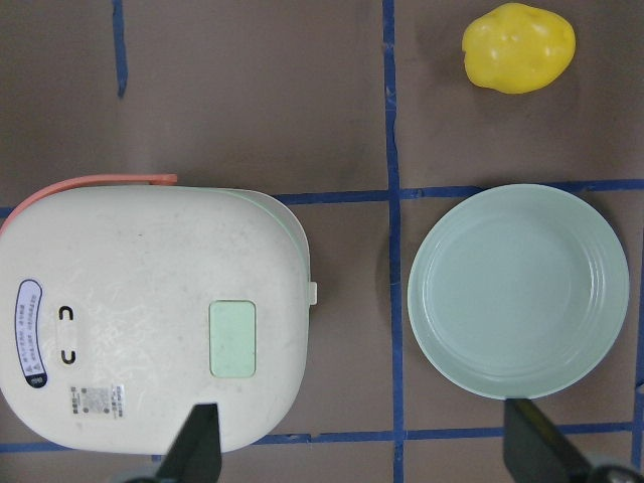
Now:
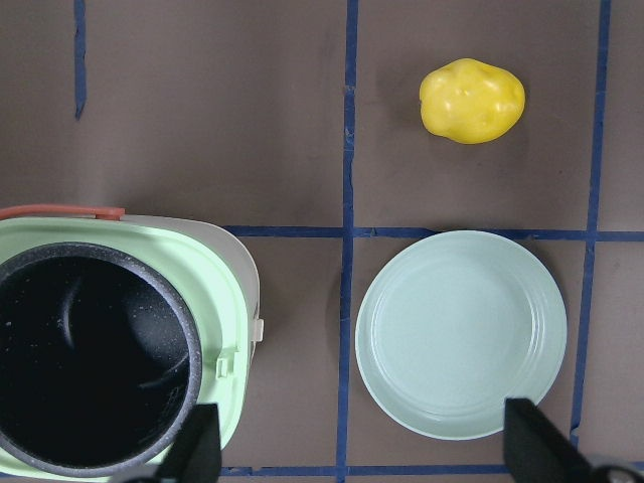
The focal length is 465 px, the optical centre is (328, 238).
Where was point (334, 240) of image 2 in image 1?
[380, 204]
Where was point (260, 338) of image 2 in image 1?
[314, 301]
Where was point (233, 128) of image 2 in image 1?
[273, 96]
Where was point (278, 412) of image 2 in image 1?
[333, 378]
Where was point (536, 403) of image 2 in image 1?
[599, 359]
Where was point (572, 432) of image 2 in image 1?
[637, 389]
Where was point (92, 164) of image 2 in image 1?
[137, 142]
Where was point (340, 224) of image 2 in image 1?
[386, 187]
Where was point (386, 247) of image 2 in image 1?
[434, 207]
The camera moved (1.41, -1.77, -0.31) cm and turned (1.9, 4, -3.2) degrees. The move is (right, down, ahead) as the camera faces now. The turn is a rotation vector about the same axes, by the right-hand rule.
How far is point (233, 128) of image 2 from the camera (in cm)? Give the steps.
Same point in image 1: (273, 96)
Lens distortion: small
Corrected for the turn = (273, 96) rotated by (-1.9, -4, 3.2) degrees = (248, 108)
Shift in y = 108 - 128 = -20 px
Pixels from centre = 108 - 238 = -130 px
Depth = (focal length × move down - pixels from centre × move ahead) / shift = (465 × (-1.77) - (-130) × (-0.31)) / (-20) = (-823.05 - 40.3) / (-20) = -863.35 / (-20) = 43.2 cm
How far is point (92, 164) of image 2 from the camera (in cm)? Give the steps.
Same point in image 1: (137, 142)
Lens distortion: small
Corrected for the turn = (137, 142) rotated by (-1.9, -4, 3.2) degrees = (105, 144)
Shift in y = 144 - 164 = -20 px
Pixels from centre = 144 - 238 = -94 px
Depth = (focal length × move down - pixels from centre × move ahead) / shift = (465 × (-1.77) - (-94) × (-0.31)) / (-20) = (-823.05 - 29.14) / (-20) = -852.19 / (-20) = 42.6 cm
